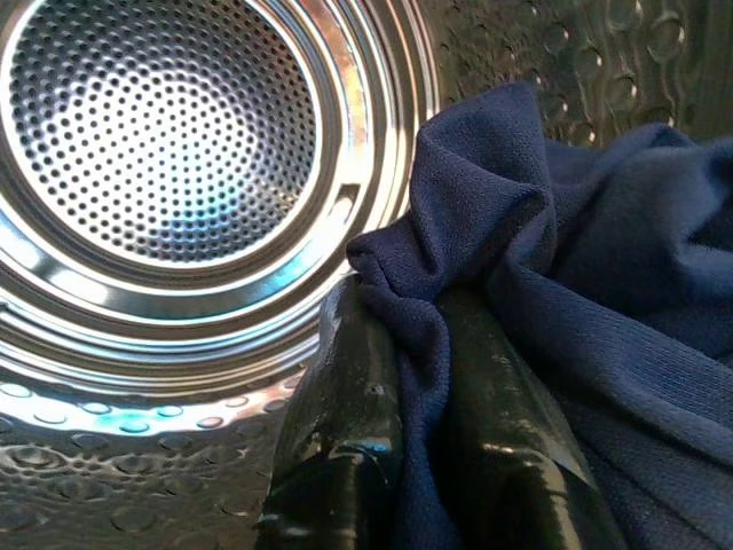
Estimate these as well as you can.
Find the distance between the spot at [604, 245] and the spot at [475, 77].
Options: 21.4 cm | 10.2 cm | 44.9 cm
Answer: 44.9 cm
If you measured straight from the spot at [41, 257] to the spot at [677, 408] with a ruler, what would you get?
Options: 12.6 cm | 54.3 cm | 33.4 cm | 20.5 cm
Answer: 54.3 cm
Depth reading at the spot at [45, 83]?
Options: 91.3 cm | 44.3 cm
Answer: 44.3 cm
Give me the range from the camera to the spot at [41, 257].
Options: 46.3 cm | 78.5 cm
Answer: 46.3 cm
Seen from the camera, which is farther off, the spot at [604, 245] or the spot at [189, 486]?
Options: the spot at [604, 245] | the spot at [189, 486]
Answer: the spot at [189, 486]
